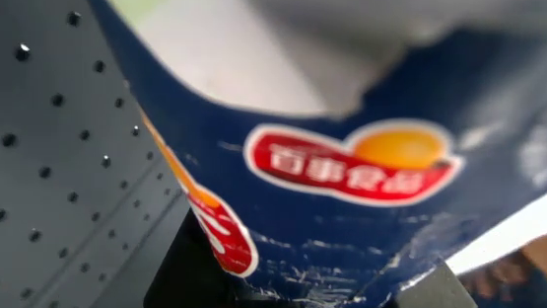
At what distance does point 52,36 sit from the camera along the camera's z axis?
4.98 inches

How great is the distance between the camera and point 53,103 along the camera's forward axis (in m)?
0.140

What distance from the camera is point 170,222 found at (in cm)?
26.7

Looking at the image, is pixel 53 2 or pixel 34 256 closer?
pixel 53 2

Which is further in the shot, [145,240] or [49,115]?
[145,240]

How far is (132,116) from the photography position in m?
0.184

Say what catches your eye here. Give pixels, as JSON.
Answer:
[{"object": "can", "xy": [363, 200]}]

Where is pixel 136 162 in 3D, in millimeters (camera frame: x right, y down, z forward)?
(-88, 5, 203)

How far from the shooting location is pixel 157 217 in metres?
0.247

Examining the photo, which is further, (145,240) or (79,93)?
(145,240)

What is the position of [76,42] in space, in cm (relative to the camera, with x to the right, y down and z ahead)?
(-8.5, -4.8, 13.7)

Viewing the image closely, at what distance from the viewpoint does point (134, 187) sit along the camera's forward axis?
8.26 inches

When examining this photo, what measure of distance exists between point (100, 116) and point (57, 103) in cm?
2.4

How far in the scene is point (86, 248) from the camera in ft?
0.620

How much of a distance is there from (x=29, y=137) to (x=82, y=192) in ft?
0.154

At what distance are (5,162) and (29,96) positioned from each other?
0.029 m

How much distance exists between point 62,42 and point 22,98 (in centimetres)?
2.8

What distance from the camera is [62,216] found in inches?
6.48
